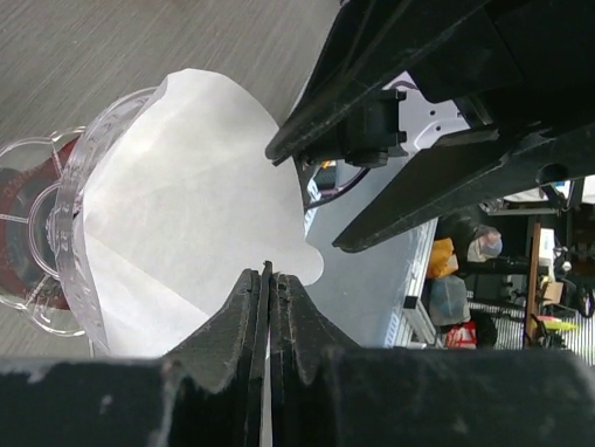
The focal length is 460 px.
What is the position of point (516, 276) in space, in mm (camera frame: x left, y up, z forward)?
(-1663, -406, 3545)

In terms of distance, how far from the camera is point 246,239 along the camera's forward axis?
205 mm

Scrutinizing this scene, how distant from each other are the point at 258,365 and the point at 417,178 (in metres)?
0.13

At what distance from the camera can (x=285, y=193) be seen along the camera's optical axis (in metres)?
0.20

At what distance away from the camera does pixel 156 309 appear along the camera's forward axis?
18.6 cm

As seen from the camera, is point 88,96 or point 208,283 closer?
point 208,283

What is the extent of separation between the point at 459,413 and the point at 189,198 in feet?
0.60

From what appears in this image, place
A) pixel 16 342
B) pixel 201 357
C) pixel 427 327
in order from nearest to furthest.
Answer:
pixel 201 357 < pixel 16 342 < pixel 427 327

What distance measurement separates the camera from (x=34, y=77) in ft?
1.06

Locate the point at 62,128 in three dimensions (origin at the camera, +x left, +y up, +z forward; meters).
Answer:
(0.180, 0.073, 0.343)

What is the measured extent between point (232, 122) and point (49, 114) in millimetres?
222

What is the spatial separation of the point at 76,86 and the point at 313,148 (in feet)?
1.04

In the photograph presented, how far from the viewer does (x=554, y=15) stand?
0.14 metres

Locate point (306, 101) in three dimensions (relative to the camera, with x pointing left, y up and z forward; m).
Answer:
(-0.003, 0.047, 0.177)

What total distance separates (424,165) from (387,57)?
2.33 inches

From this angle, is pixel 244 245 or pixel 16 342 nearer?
pixel 244 245

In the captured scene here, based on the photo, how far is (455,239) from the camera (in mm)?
3376

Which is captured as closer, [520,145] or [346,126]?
[520,145]

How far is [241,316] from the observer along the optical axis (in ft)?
0.32

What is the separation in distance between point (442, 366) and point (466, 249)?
3.51m

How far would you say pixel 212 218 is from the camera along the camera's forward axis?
0.20 metres

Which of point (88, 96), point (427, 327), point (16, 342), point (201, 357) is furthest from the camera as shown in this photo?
point (427, 327)

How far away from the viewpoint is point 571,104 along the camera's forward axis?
16.2cm
